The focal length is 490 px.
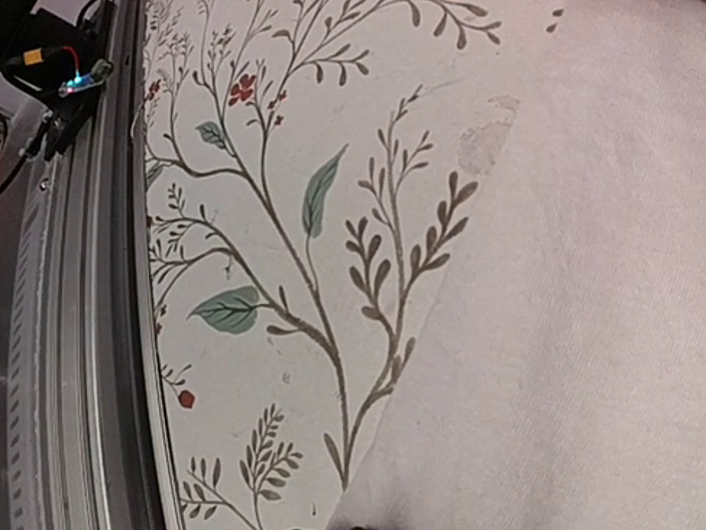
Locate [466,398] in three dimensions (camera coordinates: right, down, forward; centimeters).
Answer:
(2.4, 2.8, 9.9)

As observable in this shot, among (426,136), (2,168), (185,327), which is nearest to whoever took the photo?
(426,136)

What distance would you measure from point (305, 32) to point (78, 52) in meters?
0.271

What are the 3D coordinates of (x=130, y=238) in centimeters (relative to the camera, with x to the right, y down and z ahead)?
(-11.0, -1.4, 22.8)

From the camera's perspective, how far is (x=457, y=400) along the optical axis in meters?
0.100

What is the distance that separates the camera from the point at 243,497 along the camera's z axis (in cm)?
12.2

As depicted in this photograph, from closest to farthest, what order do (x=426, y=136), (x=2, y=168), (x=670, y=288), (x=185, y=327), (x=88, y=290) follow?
(x=670, y=288) → (x=426, y=136) → (x=185, y=327) → (x=88, y=290) → (x=2, y=168)

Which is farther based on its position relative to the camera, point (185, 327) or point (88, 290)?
point (88, 290)

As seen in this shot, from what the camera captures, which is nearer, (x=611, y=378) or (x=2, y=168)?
(x=611, y=378)

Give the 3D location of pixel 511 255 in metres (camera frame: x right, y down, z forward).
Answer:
(0.034, -0.002, 0.102)

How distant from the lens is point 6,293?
31.1 cm

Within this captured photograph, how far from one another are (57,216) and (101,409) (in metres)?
0.165

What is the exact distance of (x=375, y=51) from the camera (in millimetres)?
147

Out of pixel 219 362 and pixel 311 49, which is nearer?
pixel 219 362

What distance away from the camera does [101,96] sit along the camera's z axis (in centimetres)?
30.3

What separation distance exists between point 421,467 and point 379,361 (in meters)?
0.026

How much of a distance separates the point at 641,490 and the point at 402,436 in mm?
52

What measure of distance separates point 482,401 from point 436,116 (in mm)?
73

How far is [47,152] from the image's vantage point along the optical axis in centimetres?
32.3

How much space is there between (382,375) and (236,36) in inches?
6.82

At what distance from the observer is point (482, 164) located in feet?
0.369

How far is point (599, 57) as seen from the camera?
0.102 m

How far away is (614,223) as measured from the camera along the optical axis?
9.1cm
